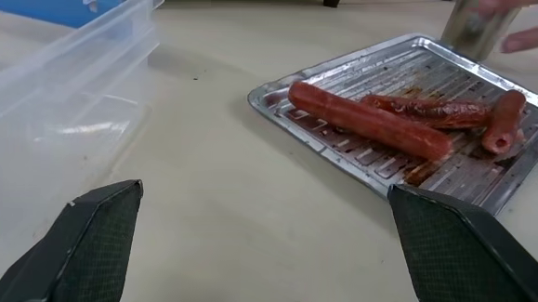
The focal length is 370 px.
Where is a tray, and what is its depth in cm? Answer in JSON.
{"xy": [413, 66], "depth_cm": 31.3}
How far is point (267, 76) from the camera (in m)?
0.265
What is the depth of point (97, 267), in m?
0.072
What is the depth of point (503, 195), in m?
0.196
